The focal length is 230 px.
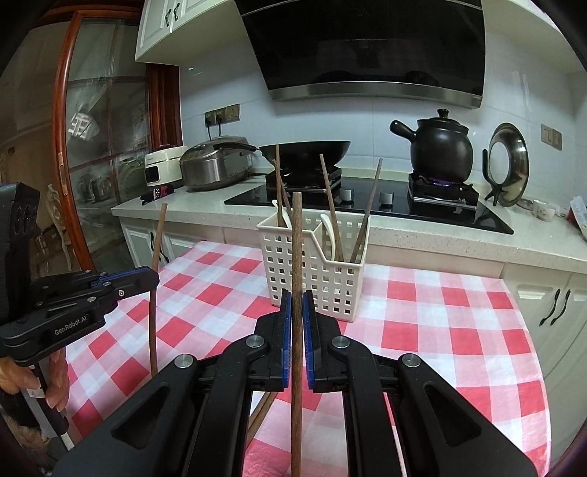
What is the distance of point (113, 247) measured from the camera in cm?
107.1

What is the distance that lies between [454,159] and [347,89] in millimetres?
514

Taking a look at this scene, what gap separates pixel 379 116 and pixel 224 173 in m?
0.697

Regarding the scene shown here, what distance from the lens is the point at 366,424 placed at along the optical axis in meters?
0.041

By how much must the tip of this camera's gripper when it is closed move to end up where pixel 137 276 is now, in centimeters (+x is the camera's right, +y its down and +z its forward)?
(-12.9, -0.9, 2.2)

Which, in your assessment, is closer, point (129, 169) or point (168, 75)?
point (168, 75)

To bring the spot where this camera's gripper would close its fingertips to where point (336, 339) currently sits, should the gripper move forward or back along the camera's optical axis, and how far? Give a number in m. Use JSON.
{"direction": "back", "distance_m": 0.051}

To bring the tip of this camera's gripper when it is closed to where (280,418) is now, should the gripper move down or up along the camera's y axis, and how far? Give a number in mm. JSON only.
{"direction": "down", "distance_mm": 155}

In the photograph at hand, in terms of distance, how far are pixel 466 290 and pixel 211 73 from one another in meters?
1.501

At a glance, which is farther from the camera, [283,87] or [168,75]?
[168,75]

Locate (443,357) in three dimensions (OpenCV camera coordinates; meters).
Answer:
(0.206, 0.159, 0.234)

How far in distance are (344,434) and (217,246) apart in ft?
1.814

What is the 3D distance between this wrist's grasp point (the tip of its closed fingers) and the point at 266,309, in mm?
257

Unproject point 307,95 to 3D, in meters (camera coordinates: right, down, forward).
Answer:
(0.053, -0.624, 0.811)

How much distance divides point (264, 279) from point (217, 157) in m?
0.602

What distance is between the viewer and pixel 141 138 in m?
1.123

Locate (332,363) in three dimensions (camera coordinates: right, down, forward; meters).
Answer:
(0.013, 0.042, 0.070)

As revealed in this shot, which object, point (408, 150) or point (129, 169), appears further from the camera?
point (129, 169)

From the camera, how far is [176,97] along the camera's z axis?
110.3 cm

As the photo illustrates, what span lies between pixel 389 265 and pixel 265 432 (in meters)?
0.399

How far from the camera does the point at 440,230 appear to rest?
0.393 m

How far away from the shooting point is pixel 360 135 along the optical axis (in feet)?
2.888

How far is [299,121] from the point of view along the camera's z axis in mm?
952

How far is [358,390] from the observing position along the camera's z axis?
53 millimetres

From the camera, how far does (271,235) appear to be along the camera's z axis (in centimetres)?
31.1

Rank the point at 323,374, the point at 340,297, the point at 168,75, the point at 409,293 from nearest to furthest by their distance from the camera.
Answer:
the point at 323,374 → the point at 340,297 → the point at 409,293 → the point at 168,75

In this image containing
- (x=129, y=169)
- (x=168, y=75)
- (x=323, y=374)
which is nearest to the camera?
(x=323, y=374)
